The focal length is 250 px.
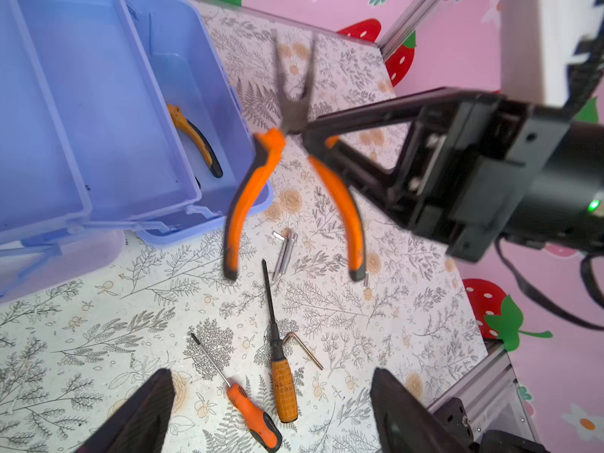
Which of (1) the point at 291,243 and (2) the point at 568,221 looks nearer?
(2) the point at 568,221

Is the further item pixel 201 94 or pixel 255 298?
pixel 201 94

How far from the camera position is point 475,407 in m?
0.503

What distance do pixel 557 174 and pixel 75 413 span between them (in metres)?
0.384

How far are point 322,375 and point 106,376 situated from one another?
265mm

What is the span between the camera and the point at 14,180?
15.0 centimetres

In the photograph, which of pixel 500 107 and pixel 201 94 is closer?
pixel 500 107

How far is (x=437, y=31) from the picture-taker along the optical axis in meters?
0.638

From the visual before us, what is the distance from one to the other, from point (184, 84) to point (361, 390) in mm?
499

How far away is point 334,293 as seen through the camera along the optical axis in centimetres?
40.5

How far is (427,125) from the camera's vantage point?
134 mm

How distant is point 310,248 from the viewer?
40.4 centimetres

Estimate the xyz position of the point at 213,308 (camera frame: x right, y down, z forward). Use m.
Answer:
(-0.113, 0.096, 0.302)

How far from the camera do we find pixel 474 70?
1.937 feet

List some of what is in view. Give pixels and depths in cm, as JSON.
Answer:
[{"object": "ribbed orange-handled screwdriver", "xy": [284, 388], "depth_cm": 30.0}, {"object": "orange-and-black-handled screwdriver", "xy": [255, 415], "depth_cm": 27.8}]

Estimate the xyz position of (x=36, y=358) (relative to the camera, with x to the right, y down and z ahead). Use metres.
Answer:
(-0.249, 0.115, 0.204)

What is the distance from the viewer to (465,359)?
0.531m

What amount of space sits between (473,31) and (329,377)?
0.692m
